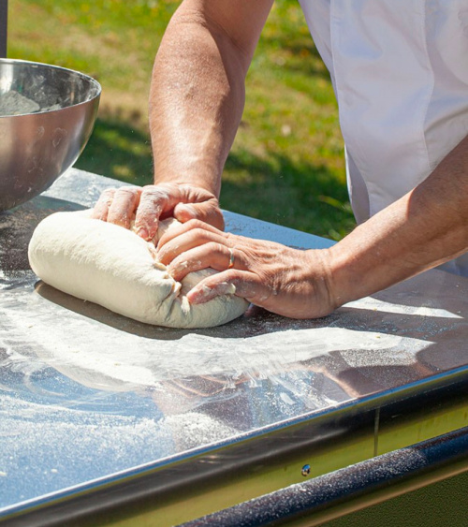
> depth of pixel [321, 284]
Tell me briefly.
It's 1.3 metres away.
> Give the depth of the bread dough @ [122, 272] relative to the camera. Tell me briefly.
Looks like 1.2 metres.
> depth from camera for pixel [23, 366]
Tell me briefly.
Around 1.1 metres.
> What is the depth value of pixel [456, 334]? Tell me briefly.
1.2 metres from the camera.
> What's the spatial distance between pixel [321, 284] and the bread dough @ [122, 272]? Tell me briefly.
About 0.2 metres.
> How far apart, point to point, are pixel [20, 241] and pixel [456, 334]? Tell me briefly.
About 0.5 metres apart.
> the depth at pixel [20, 241]? Tell me briefly.
Depth: 1.4 metres.
